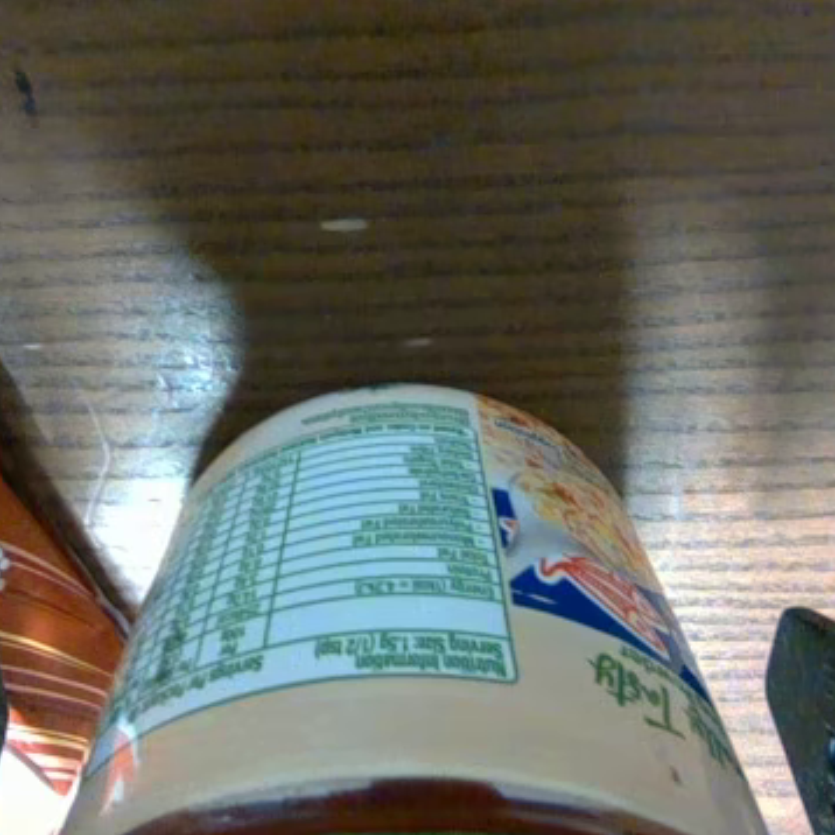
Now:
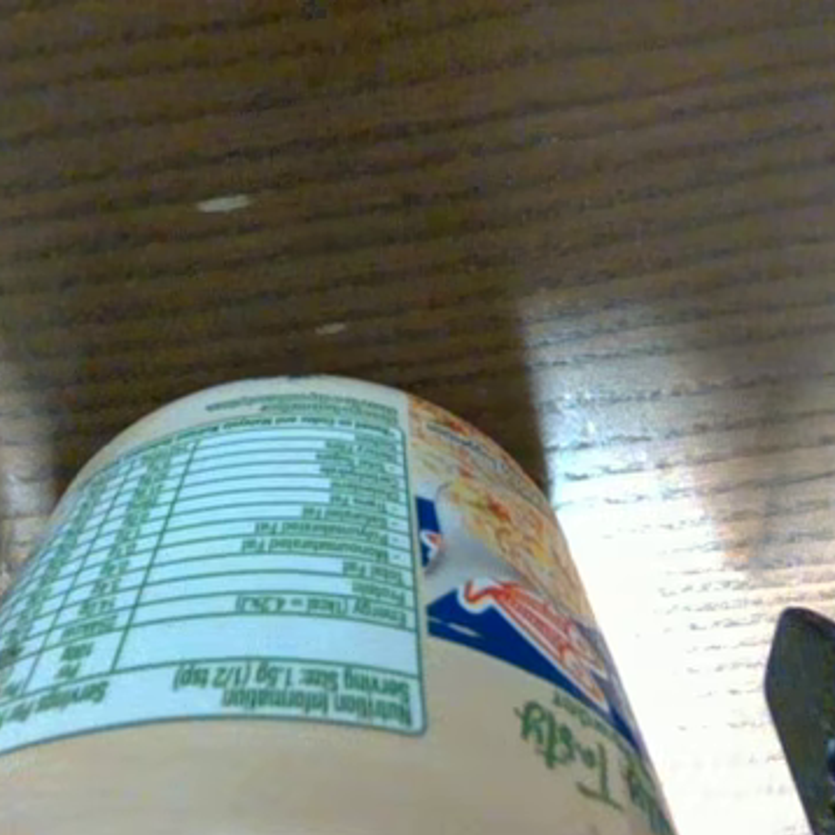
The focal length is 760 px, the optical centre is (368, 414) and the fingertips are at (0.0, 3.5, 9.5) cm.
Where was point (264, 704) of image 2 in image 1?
[389, 665]
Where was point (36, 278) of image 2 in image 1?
[167, 270]
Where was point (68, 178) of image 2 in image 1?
[212, 189]
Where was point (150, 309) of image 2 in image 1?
[264, 308]
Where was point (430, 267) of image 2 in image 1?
[514, 298]
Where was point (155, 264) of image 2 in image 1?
[275, 270]
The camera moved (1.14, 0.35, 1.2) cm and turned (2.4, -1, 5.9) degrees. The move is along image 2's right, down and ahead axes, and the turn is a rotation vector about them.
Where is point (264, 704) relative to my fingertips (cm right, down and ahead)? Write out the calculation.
In image 1: (389, 665)
Lens distortion: small
Without the rotation = (389, 665) rotated by (-2.4, 1, -5.9) degrees = (430, 697)
Shift in x = 430 - 264 = 166 px
Pixels from centre = 430 - 368 = 62 px
Depth = (focal length * move right - pixels from centre * move ahead) / shift = (760 * 1.14 - 62 * 1.2) / 166 = (866.4 - 74.4) / 166 = 792 / 166 = 4.8 cm
Right of the camera = (x - centre x) * depth / focal length = (264 - 368) * 4.8 / 760 = -0.7 cm
Down from the camera = (y - centre y) * depth / focal length = (704 - 414) * 4.8 / 760 = 1.8 cm
From the fingertips = (right, down, depth) - fingertips = (-0.7, 1.8, 4.8) - (0.0, 3.5, 9.5) = (-0.7, -1.7, -4.7) cm
Would the fingertips close on that exact spot? no
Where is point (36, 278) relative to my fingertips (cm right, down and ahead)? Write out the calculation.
In image 1: (167, 270)
Lens distortion: small
Without the rotation = (167, 270) rotated by (-2.4, 1, -5.9) degrees = (170, 324)
Shift in x = 170 - 36 = 134 px
Pixels from centre = 170 - 368 = -198 px
Depth = (focal length * move right - pixels from centre * move ahead) / shift = (760 * 1.14 - (-198) * 1.2) / 134 = (866.4 - (-237.6)) / 134 = 1104 / 134 = 8.2 cm
Right of the camera = (x - centre x) * depth / focal length = (36 - 368) * 8.2 / 760 = -3.6 cm
Down from the camera = (y - centre y) * depth / focal length = (278 - 414) * 8.2 / 760 = -1.5 cm
From the fingertips = (right, down, depth) - fingertips = (-3.6, -1.5, 8.2) - (0.0, 3.5, 9.5) = (-3.6, -5.0, -1.3) cm
Would the fingertips close on that exact spot? no
